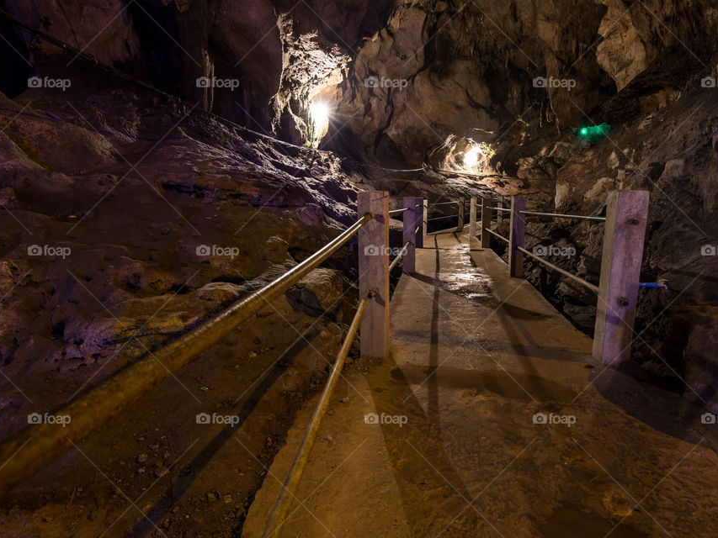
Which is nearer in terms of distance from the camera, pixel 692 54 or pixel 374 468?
pixel 374 468

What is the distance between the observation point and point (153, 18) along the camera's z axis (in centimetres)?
856

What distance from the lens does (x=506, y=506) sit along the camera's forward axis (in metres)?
1.46

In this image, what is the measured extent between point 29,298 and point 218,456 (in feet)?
7.83

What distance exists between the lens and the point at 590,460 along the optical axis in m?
1.68

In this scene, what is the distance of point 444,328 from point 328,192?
283 inches

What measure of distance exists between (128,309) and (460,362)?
259 centimetres

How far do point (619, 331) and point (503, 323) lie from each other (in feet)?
3.54

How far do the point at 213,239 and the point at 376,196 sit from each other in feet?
9.84

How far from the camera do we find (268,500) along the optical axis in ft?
5.03

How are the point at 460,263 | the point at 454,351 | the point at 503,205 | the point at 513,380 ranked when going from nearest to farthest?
the point at 513,380, the point at 454,351, the point at 460,263, the point at 503,205

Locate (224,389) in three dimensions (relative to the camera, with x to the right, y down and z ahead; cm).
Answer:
(-87, 79, 245)

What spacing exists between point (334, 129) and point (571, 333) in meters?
17.5

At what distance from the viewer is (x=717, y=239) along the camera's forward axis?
22.4 feet

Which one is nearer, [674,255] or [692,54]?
[674,255]

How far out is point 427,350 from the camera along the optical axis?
2.91 m

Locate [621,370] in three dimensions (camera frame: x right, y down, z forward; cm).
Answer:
(176, 68, 244)

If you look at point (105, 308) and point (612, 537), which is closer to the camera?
point (612, 537)

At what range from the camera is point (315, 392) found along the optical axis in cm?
243

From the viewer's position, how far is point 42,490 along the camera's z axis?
5.80ft

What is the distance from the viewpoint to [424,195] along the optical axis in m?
17.7

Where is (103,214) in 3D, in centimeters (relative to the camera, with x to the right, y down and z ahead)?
(-300, -64, 448)

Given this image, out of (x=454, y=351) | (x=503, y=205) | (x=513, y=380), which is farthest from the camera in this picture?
(x=503, y=205)
